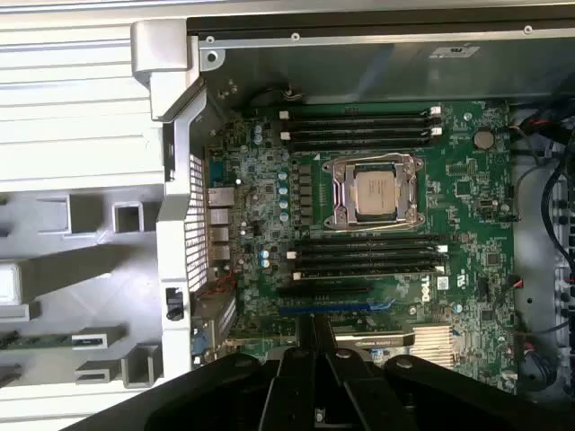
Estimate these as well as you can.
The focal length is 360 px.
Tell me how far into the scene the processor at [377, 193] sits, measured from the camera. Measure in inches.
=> Estimated at 13.8 in.
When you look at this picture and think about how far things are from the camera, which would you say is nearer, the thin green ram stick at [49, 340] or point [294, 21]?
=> I'd say point [294, 21].
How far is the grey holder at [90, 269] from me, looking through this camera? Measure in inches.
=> 13.1 in.
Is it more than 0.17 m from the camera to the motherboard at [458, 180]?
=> yes
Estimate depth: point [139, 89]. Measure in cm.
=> The camera is 37.8 cm from point [139, 89].
